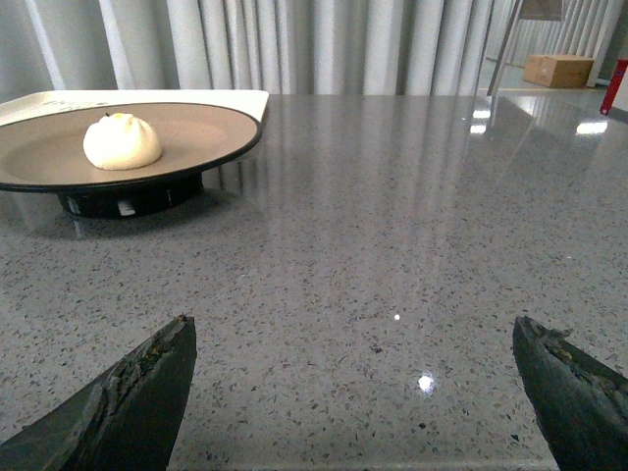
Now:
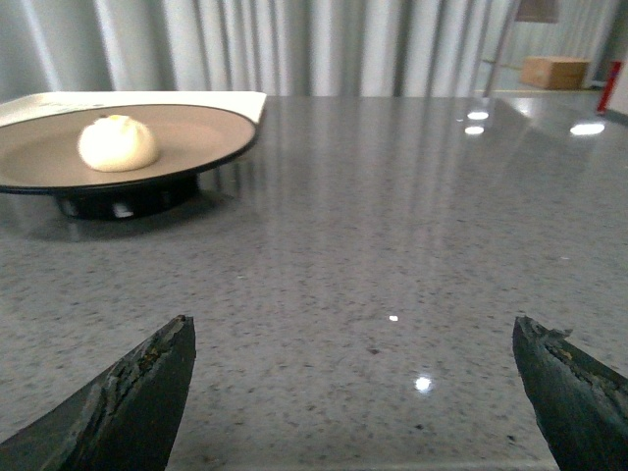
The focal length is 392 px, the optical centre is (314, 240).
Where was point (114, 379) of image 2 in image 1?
on the gripper
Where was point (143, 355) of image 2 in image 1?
on the gripper
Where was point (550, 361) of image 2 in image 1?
on the gripper
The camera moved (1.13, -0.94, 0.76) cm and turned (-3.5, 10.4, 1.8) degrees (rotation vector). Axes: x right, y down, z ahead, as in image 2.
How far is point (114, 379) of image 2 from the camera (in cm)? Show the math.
Match in image 1: it moves with the camera, so can't triangulate
Depth by eye ~ 7.3 cm
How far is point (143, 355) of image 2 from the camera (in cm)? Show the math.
Match in image 1: it moves with the camera, so can't triangulate
Depth by eye ~ 8.0 cm
